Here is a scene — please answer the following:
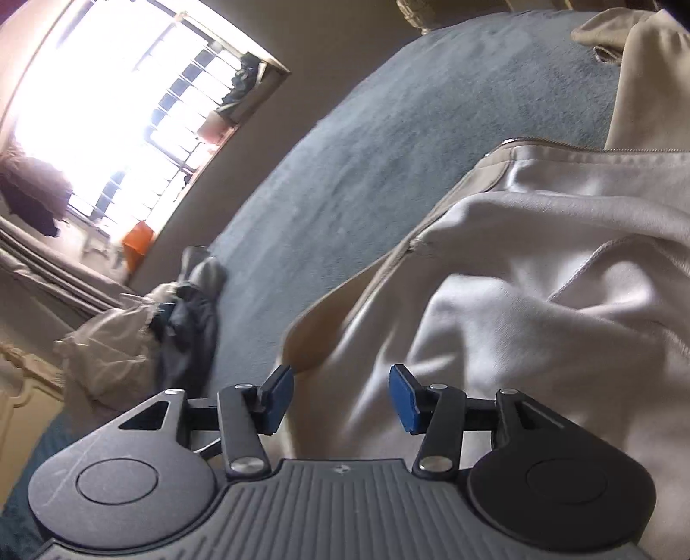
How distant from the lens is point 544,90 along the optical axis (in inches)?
9.78

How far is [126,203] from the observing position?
5.846ft

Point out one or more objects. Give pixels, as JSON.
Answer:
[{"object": "beige folded garment", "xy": [604, 30]}, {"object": "bright window", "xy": [108, 99]}]

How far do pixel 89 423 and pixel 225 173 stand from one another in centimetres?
119.5

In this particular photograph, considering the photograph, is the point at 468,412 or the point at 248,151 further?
the point at 248,151

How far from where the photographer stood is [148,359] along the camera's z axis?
0.511 metres

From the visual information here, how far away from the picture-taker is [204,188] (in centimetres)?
134.7

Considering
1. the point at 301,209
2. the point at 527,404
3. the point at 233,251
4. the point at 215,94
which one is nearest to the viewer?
the point at 527,404

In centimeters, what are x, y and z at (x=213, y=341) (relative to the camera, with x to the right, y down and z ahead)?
(-21.4, 7.4, 48.9)

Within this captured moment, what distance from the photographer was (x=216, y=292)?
601 mm

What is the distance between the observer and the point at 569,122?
21.1cm

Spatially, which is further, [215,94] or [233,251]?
[215,94]

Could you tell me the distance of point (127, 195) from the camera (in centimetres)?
176.3

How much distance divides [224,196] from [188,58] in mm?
1114

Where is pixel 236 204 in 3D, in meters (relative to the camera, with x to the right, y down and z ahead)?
(-0.510, -0.435, 1.418)

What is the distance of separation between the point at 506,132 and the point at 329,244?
242mm

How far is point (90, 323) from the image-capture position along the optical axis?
1.860ft

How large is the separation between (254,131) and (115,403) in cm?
121.8
